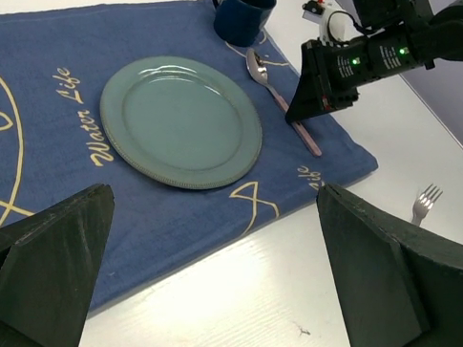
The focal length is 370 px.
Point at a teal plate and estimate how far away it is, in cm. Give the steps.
Location: (179, 120)
Edge pixels: (106, 85), (256, 160)
Size in pixels = √((256 - 106)² + (160 - 85)²) = 168 px
Actual size ≈ 22.0 cm
Depth = focal length · actual size / size in pixels = 370 · 22.0 / 168 = 48.5 cm
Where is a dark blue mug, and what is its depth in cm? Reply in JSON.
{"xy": [244, 6], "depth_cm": 59.2}
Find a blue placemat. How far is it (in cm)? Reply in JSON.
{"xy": [13, 82], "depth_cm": 44.5}
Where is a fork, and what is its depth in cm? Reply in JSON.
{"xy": [428, 198], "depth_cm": 60.1}
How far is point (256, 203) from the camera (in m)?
0.461
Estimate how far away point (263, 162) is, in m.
0.512
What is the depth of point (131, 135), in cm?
46.1
